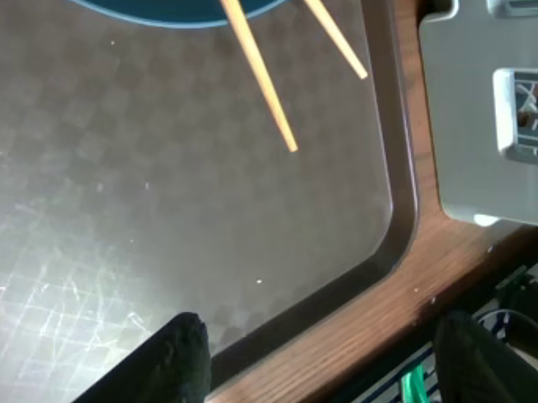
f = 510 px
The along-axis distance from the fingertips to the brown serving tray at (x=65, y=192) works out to 5.4 inches.
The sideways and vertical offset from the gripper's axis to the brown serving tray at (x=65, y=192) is 4.7 inches left and 1.9 inches down.
